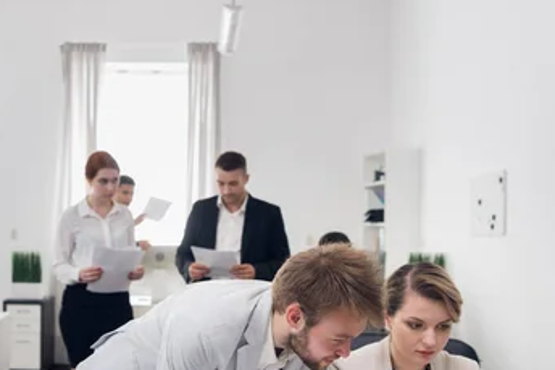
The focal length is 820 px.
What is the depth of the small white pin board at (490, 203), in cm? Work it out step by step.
Opposite edges: (488, 173), (488, 237)
Real size ≈ 37.2 cm
Size in pixels = 237 − 173 = 64 px
Distance from the camera = focal length × real size / size in pixels = 820 × 37.2 / 64 = 476.6 cm
